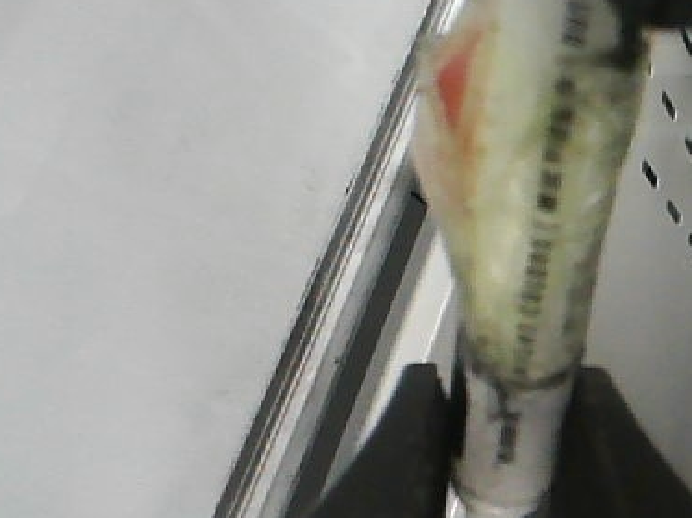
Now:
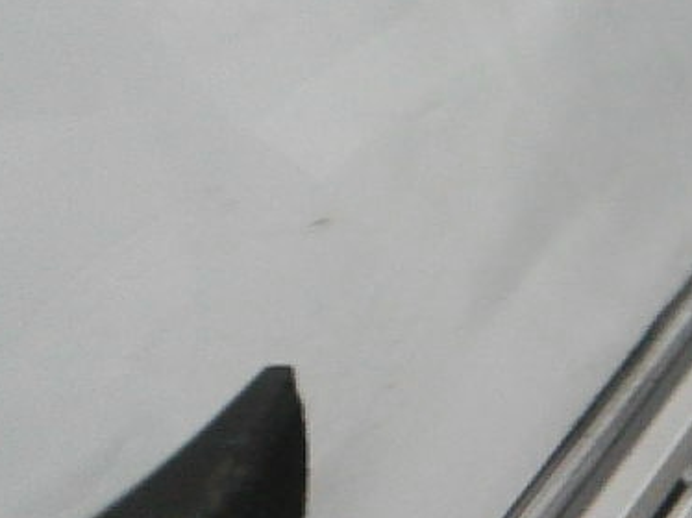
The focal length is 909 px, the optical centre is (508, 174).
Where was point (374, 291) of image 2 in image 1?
out of view
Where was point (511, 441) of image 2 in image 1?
out of view
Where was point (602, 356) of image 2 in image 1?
[245, 360]
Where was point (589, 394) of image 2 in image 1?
[249, 414]
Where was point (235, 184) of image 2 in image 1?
out of view
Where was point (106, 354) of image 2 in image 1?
out of view
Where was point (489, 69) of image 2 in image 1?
out of view
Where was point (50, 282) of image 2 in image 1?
out of view
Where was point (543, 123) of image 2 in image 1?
out of view
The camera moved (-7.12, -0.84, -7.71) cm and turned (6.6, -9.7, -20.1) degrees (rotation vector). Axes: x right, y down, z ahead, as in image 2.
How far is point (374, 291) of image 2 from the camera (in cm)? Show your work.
Match in image 1: out of view, so can't triangulate
Depth by eye ≈ 21.7 cm
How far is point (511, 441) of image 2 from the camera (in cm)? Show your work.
Match in image 1: out of view, so can't triangulate
Depth by eye ≈ 27.3 cm
